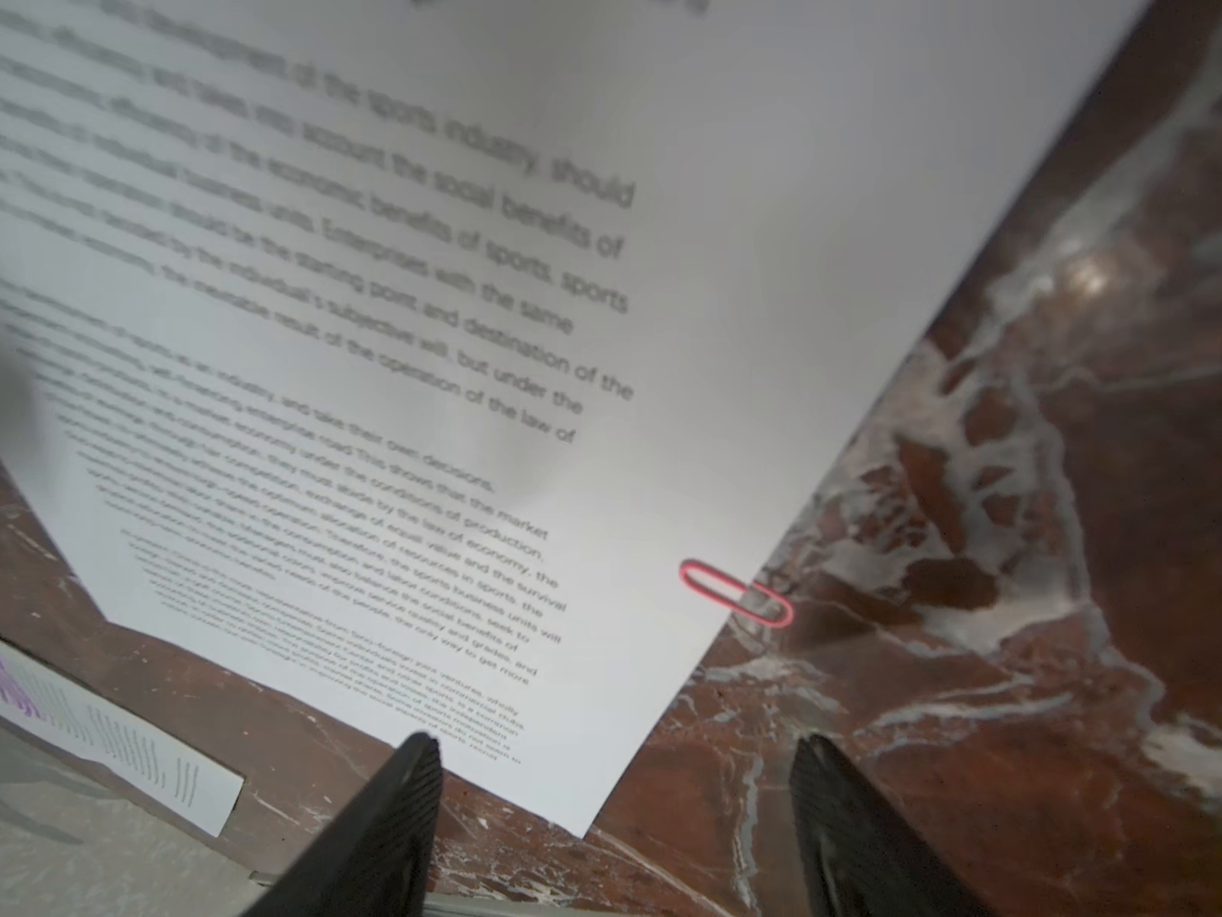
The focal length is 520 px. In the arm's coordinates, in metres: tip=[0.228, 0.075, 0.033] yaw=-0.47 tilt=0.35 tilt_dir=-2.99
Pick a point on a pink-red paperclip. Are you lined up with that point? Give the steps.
Pink-red paperclip: pixel (709, 571)
Where the gripper would land: (652, 628)
Error right in the picture: about 0.010 m
Error up in the picture: about 0.022 m
Picture right, in the arm's axes = (cos(yaw), sin(yaw)) = (cos(-0.47), sin(-0.47)) = (0.892, -0.453)
Picture up, in the arm's axes = (-sin(yaw), cos(yaw)) = (0.453, 0.892)
Move = error right * picture right + error up * picture up = 0.010 * (0.892, -0.453) + 0.022 * (0.453, 0.892) = (0.019, 0.015) m
Target = tip + move = (0.228, 0.075) + (0.019, 0.015) = (0.247, 0.090) m
Distance to move = sqrt(0.019^2 + 0.015^2) = 0.024 m
Lined up (within 0.02 m)? 0.024 >= 0.02, so no
